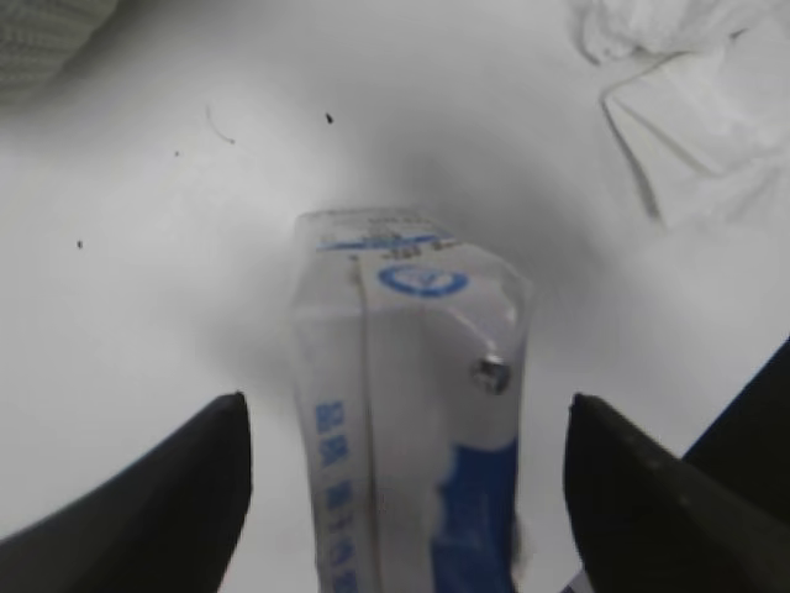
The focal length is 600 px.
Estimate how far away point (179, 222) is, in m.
0.18
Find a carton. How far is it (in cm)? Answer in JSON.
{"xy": [415, 371], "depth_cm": 8.7}
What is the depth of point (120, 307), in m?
0.18
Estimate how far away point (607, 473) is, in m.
0.10
